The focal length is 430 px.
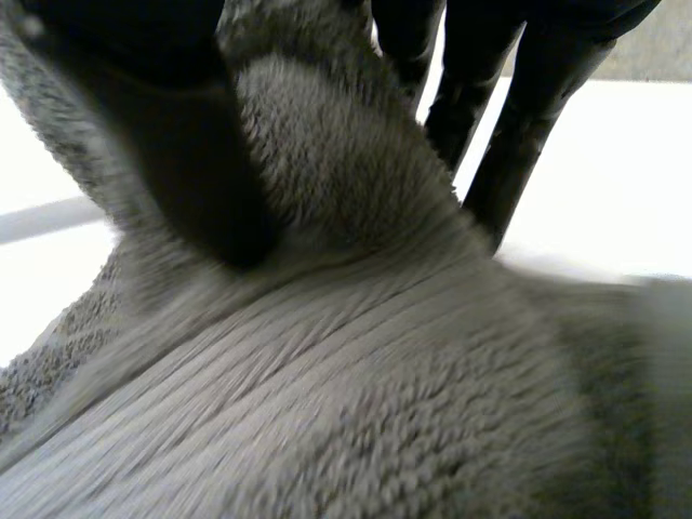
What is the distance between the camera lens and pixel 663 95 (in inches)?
16.75

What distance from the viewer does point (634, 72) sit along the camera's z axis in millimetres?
545

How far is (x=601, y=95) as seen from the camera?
18.32 inches

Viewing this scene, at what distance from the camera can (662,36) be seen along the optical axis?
1.662ft

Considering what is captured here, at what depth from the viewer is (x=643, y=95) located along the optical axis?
438 millimetres

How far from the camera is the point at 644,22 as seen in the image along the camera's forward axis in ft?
1.697
